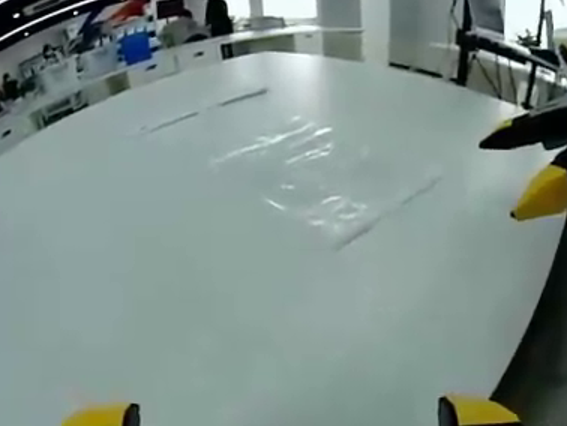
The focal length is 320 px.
**Question:** So is the resealable bag @ x=315, y=183 further from the camera than 0.2 meters, would you say?
**Answer:** yes

**Question:** Compute the depth of point x=201, y=407 in camera coordinates.
**Answer:** Estimated at 0.144 meters.

**Question:** Depth of the table @ x=96, y=275 from the viewer?
**Answer:** Maybe 0.235 meters.

**Question:** hey which is further back, point x=83, y=312 or point x=524, y=374
**Answer:** Probably point x=83, y=312.

